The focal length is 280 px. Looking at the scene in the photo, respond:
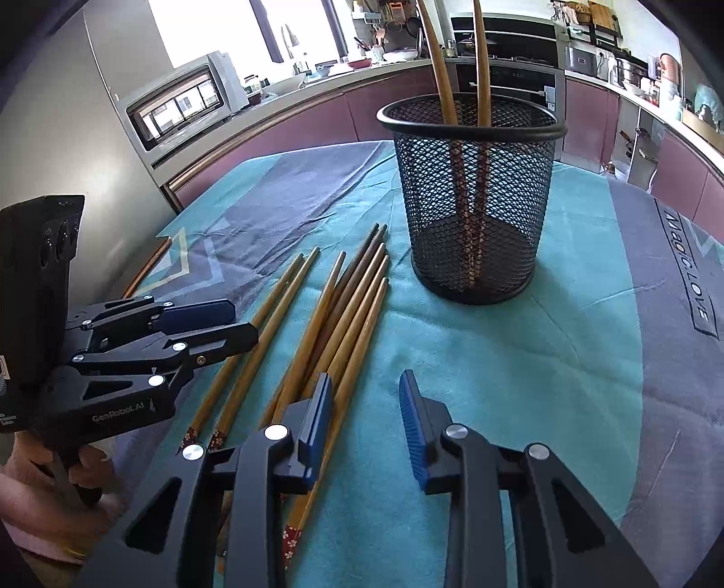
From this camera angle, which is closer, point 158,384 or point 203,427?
point 158,384

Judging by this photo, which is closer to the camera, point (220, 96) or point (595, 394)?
point (595, 394)

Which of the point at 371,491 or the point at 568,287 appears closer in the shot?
the point at 371,491

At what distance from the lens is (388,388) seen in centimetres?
12.9

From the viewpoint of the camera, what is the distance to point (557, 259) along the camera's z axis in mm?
149

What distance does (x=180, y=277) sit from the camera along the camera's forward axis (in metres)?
0.239

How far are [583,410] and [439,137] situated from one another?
13.2 cm

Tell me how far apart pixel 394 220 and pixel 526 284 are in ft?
0.364

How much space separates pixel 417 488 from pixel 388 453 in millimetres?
21

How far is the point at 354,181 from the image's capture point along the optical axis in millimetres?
260

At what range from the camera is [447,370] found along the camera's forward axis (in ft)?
0.416

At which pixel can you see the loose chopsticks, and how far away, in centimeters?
[344,316], 15.7 centimeters

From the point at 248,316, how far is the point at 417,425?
141 mm

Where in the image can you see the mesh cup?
[471,203]

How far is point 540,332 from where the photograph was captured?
0.125 meters

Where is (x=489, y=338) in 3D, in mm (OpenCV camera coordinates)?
(64, 13, 131)

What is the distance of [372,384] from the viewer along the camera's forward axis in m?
0.132

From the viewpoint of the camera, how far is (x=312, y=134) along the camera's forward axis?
74.8 centimetres

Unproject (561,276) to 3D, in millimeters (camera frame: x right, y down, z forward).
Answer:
(124, -23, 141)
